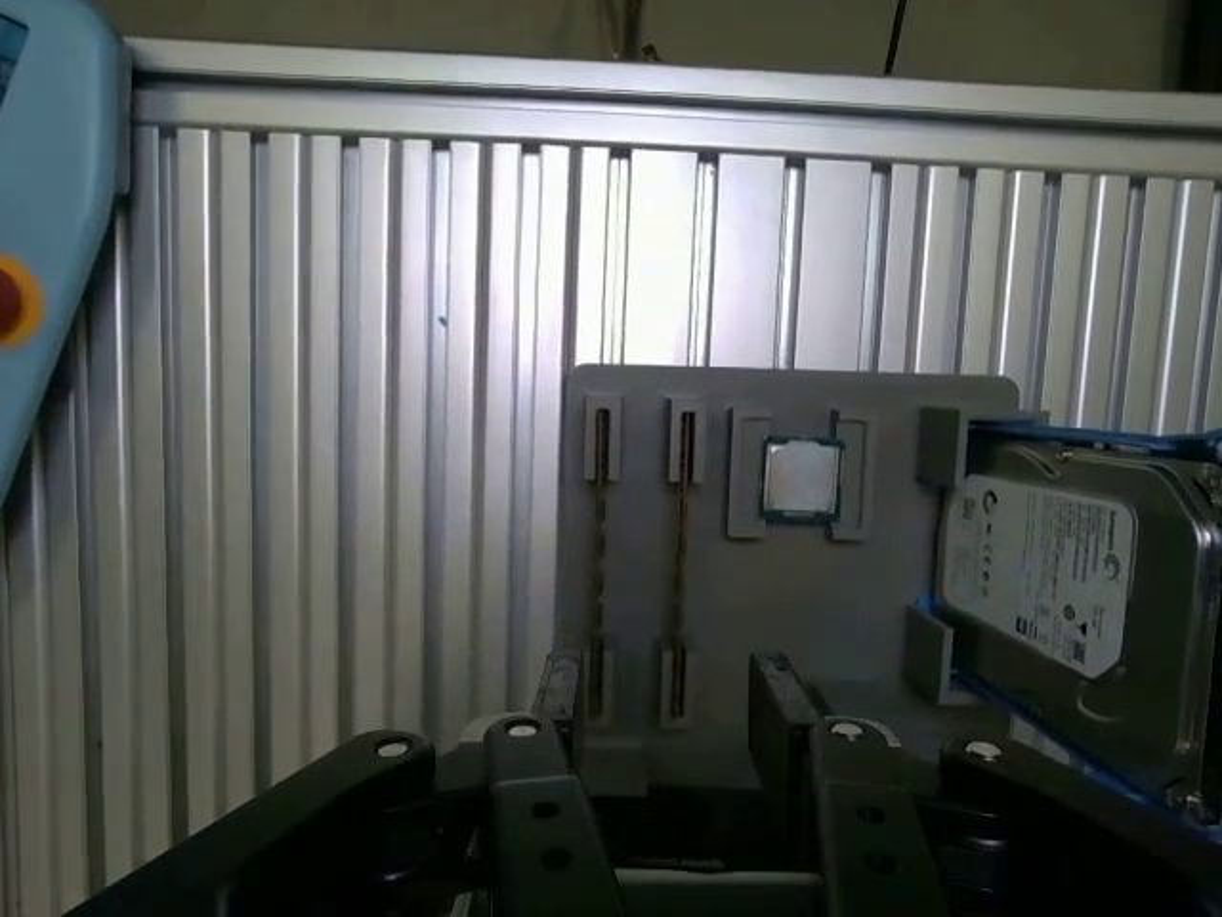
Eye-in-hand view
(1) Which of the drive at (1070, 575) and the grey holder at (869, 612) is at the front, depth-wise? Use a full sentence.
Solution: In the comparison between the drive at (1070, 575) and the grey holder at (869, 612), the closer to the camera is the drive.
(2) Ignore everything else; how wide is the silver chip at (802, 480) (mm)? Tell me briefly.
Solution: The silver chip at (802, 480) is roughly 34 millimeters across.
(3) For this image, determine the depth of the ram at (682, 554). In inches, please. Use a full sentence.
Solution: Seen from the camera, the ram at (682, 554) lies at a depth of 13.4 inches.
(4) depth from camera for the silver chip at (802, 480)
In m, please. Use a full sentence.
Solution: The silver chip at (802, 480) lies at roughly 0.330 meters from the camera.
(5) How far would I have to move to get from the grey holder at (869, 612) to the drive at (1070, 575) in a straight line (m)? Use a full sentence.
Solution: The vector from the grey holder at (869, 612) to the drive at (1070, 575) has a length of 0.107 meters.
